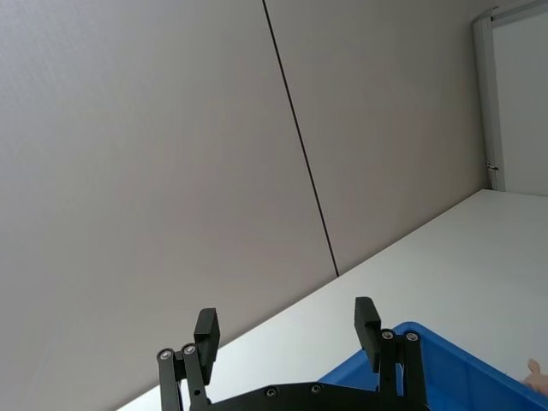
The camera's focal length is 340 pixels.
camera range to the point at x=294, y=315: 533 mm.
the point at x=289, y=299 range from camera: 569 mm.
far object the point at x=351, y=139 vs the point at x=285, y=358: The point at x=351, y=139.
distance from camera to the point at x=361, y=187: 610 mm.
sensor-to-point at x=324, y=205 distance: 577 mm.
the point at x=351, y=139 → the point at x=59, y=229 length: 454 mm.
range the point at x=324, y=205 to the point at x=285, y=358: 248 mm.
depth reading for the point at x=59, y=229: 399 mm.
